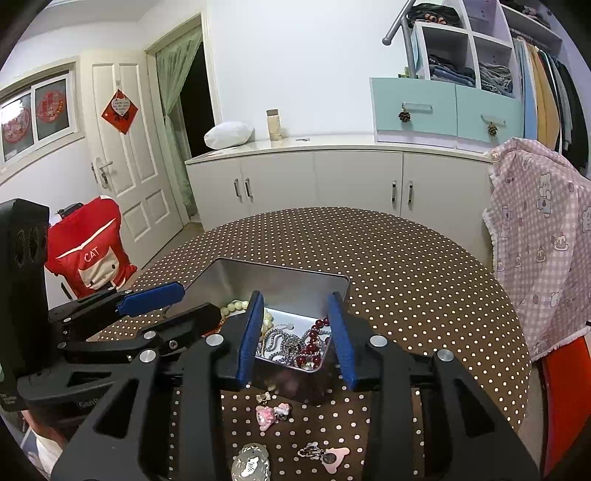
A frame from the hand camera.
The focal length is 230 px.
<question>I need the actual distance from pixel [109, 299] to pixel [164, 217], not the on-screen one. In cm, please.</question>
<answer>219.6 centimetres</answer>
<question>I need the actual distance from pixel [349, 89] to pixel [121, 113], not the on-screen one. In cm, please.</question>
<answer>178.7 centimetres</answer>
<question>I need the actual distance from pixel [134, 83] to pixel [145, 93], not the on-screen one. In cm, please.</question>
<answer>17.2 centimetres</answer>
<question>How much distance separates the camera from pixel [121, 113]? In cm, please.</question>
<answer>126.5 centimetres</answer>
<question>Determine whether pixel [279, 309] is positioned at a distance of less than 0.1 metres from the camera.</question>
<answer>no</answer>
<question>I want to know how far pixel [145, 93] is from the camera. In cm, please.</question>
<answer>146.8 centimetres</answer>
